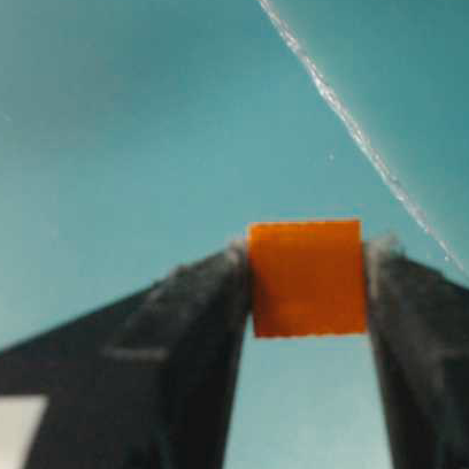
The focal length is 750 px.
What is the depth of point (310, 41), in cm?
33.4
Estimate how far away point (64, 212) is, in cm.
32.6
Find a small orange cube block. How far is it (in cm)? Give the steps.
Pixel: (306, 277)
Opposite edges: (304, 220), (309, 335)
Size in the image = √((309 − 304)² + (335 − 220)²) = 115 px
Actual size ≈ 2.4 cm
Depth = focal length × actual size / size in the image = 750 × 2.4 / 115 = 15.7 cm
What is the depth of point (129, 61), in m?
0.330
